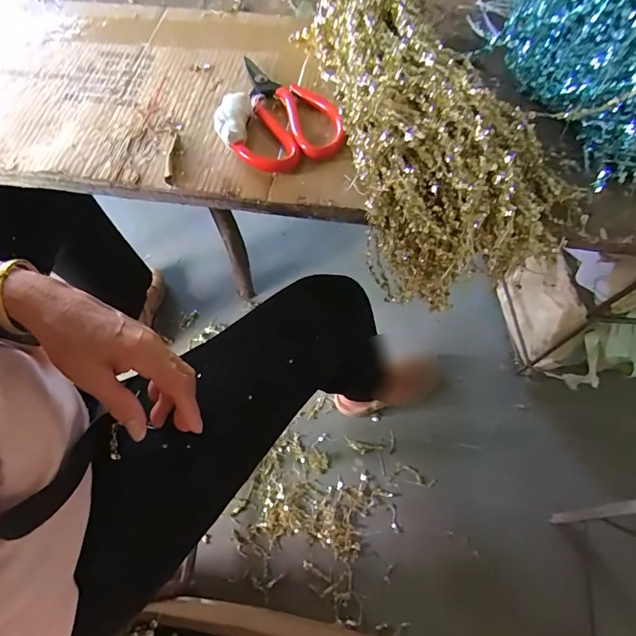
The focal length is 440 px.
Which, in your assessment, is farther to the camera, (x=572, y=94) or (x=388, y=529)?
(x=388, y=529)

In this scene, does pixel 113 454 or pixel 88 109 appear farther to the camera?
pixel 88 109

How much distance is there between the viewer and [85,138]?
0.435 m

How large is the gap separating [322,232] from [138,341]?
26.93 inches

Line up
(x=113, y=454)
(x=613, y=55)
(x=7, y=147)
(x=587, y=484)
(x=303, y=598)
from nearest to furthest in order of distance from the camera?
(x=113, y=454) < (x=613, y=55) < (x=7, y=147) < (x=303, y=598) < (x=587, y=484)

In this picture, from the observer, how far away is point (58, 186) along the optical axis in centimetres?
42.6

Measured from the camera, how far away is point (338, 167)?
420 mm

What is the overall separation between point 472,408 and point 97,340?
0.806 metres

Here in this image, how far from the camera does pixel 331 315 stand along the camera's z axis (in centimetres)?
48.9

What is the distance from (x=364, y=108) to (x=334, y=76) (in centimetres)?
9.3

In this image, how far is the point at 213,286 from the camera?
989 millimetres

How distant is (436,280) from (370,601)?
0.784 metres

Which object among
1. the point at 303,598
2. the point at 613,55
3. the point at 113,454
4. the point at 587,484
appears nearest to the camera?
the point at 113,454

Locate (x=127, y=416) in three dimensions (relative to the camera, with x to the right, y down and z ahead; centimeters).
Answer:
(-13.9, 7.2, 31.1)

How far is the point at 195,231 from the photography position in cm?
93.7

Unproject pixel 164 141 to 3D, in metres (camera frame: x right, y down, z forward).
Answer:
(-0.156, -0.179, 0.440)

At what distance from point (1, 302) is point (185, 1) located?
47.4 cm

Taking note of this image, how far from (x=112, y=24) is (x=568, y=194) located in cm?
54.8

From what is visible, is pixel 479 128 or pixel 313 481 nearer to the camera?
pixel 479 128

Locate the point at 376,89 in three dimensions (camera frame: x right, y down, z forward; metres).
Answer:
(0.050, -0.200, 0.391)

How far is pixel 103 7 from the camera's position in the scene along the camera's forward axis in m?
0.542

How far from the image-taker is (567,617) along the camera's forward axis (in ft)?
2.646

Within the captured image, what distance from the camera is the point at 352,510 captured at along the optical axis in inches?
31.91
